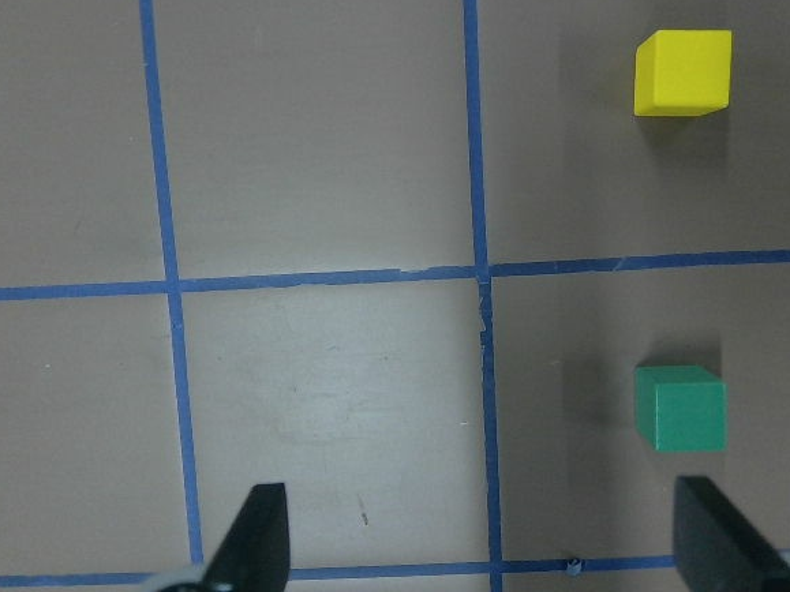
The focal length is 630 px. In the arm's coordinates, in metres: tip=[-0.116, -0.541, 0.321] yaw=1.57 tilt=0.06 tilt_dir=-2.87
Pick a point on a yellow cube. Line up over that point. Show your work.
Yellow cube: pixel (682, 66)
Spot straight below the gripper: (454, 319)
Offset right in the picture ~ 0.154 m
Offset up in the picture ~ 0.173 m
Picture right, in the arm's axes = (cos(yaw), sin(yaw)) = (cos(1.57), sin(1.57)) = (0.001, 1.000)
Picture up, in the arm's axes = (-sin(yaw), cos(yaw)) = (-1.000, 0.001)
Move = offset right * picture right + offset up * picture up = 0.154 * (0.001, 1.000) + 0.173 * (-1.000, 0.001) = (-0.173, 0.154) m
Goal = tip + move = (-0.116, -0.541) + (-0.173, 0.154) = (-0.289, -0.387) m
Distance to move = sqrt((-0.173)**2 + 0.154**2) = 0.232 m
Lined up to begin with (within 0.02 m)? 0.232 >= 0.02, so no
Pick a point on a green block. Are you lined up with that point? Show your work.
Green block: pixel (678, 400)
Spot straight below the gripper: (454, 319)
Offset right in the picture ~ 0.153 m
Offset up in the picture ~ -0.052 m
Picture right, in the arm's axes = (cos(yaw), sin(yaw)) = (cos(1.57), sin(1.57)) = (0.001, 1.000)
Picture up, in the arm's axes = (-sin(yaw), cos(yaw)) = (-1.000, 0.001)
Move = offset right * picture right + offset up * picture up = 0.153 * (0.001, 1.000) + (-0.052) * (-1.000, 0.001) = (0.052, 0.153) m
Goal = tip + move = (-0.116, -0.541) + (0.052, 0.153) = (-0.064, -0.388) m
Distance to move = sqrt(0.052**2 + 0.153**2) = 0.162 m
Lined up (within 0.02 m)? 0.162 >= 0.02, so no
